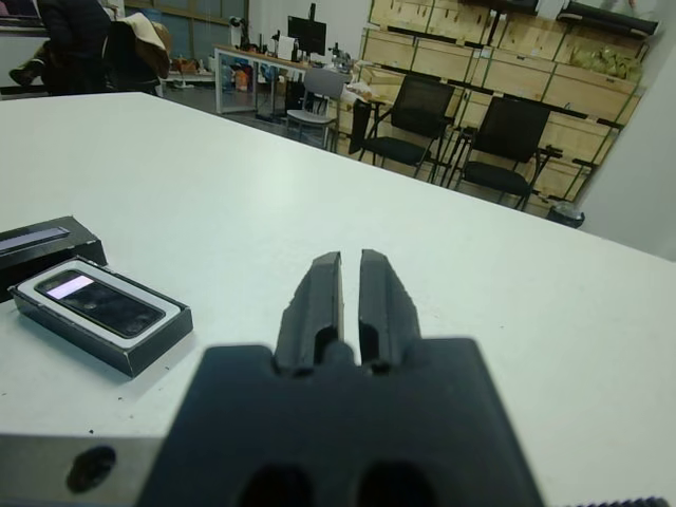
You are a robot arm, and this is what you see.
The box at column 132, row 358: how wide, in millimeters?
53
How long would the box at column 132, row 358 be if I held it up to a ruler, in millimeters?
106
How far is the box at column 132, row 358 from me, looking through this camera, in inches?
7.0
